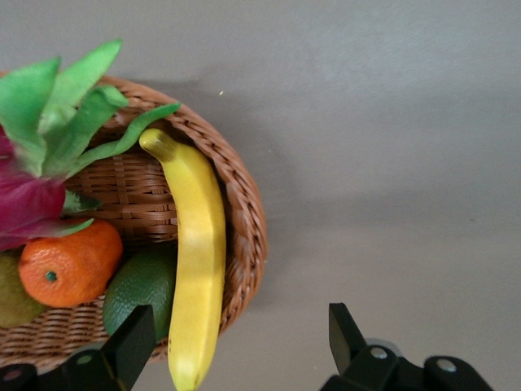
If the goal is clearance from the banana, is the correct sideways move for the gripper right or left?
right
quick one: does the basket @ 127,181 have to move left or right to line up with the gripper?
right
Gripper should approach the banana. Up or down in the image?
up
